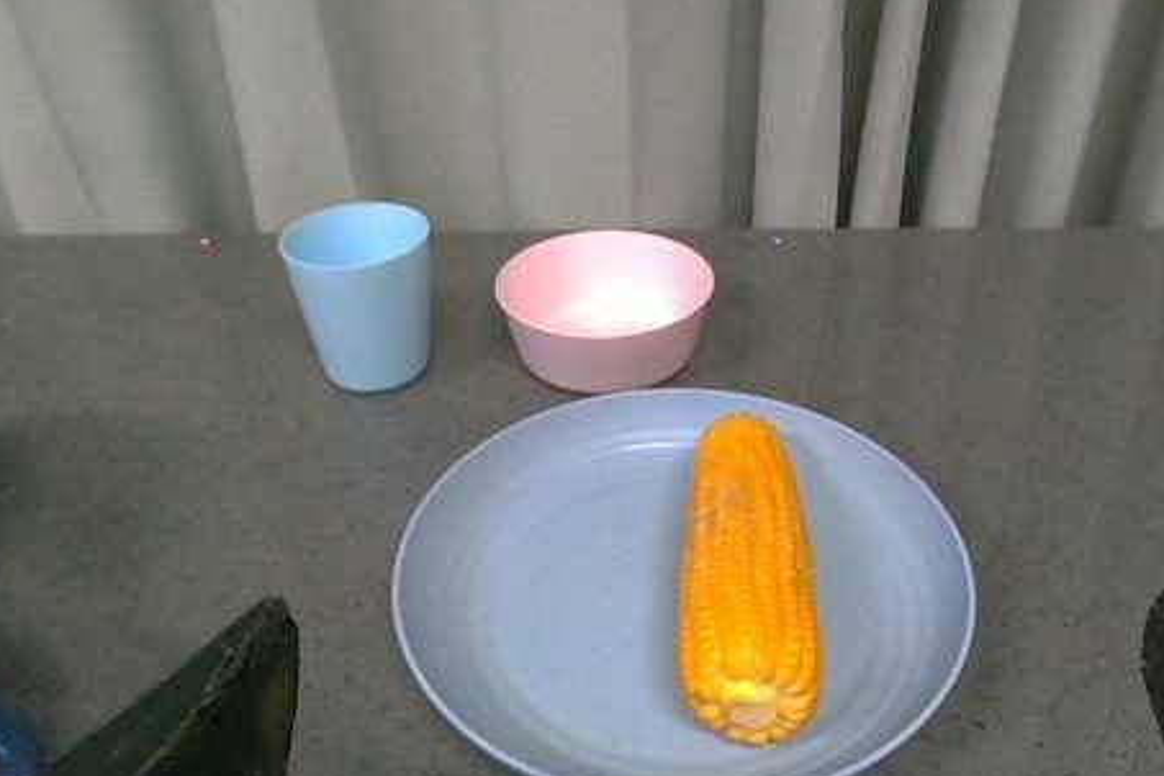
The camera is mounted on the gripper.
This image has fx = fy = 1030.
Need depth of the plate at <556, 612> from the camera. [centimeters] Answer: 40.6 cm.
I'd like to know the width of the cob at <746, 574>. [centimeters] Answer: 5.0 cm.
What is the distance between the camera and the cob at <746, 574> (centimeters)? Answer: 36.3 cm.
